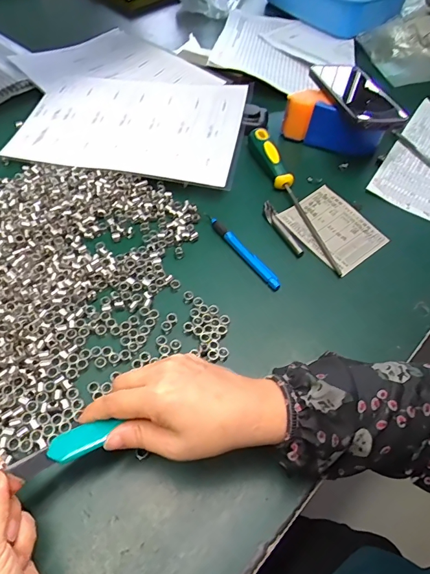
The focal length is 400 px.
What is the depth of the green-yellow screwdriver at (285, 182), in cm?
49.4
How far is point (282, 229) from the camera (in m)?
0.472
